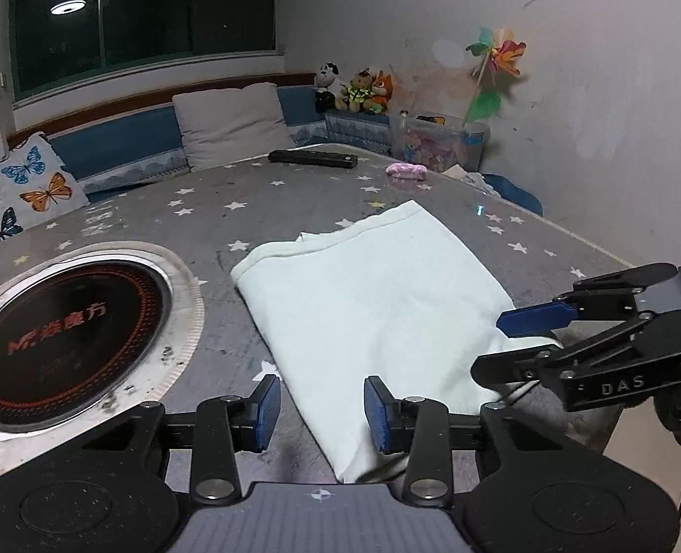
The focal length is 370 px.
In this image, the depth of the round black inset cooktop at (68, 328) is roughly 26.1 cm.
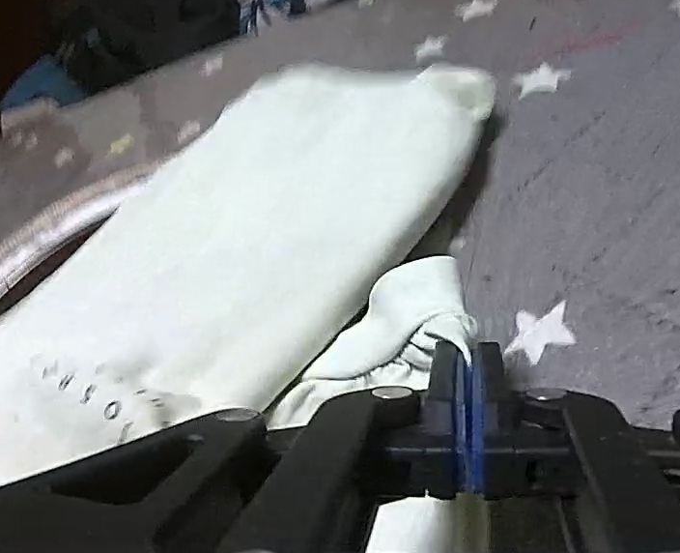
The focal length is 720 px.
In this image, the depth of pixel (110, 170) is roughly 49.7 cm.
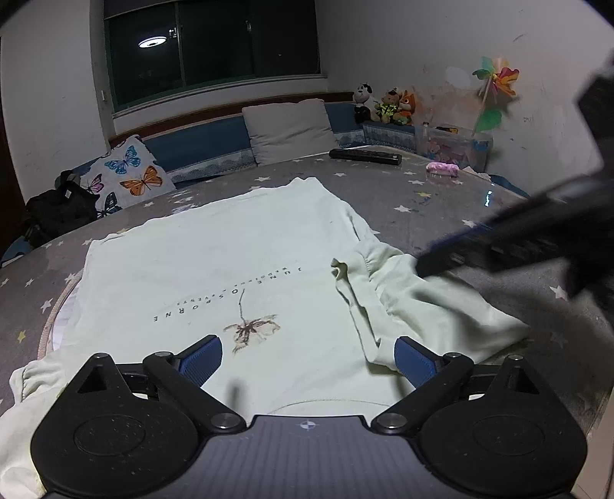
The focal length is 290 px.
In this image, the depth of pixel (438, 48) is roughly 128.4 cm.
